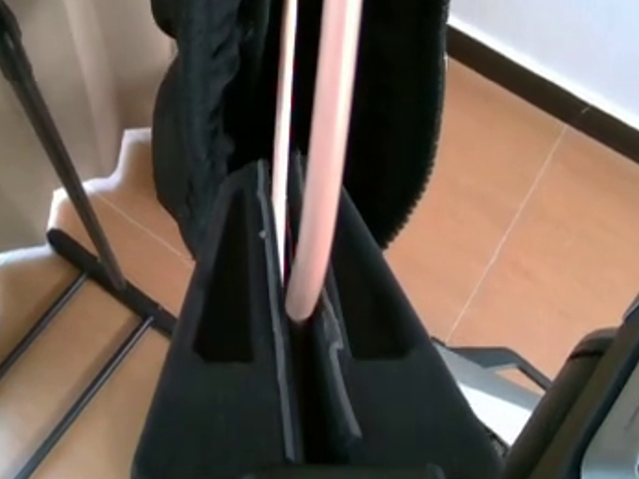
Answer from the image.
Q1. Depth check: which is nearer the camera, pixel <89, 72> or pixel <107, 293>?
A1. pixel <89, 72>

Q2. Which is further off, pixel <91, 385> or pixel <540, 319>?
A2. pixel <540, 319>

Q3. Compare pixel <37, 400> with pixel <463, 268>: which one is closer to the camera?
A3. pixel <37, 400>

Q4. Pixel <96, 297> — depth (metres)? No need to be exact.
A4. 1.2

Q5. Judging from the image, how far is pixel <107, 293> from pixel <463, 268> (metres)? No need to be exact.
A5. 0.8

